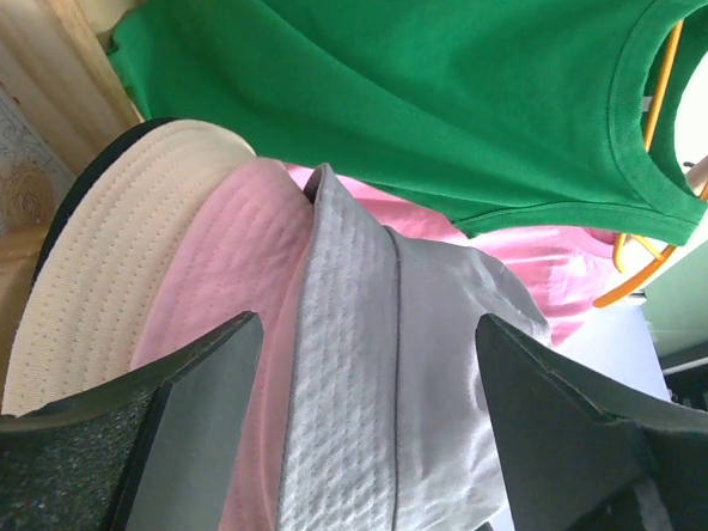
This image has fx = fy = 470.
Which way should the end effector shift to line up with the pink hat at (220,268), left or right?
Left, that's it.
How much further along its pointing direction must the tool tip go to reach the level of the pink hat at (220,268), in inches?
Roughly 1.3 inches ahead of the tips.
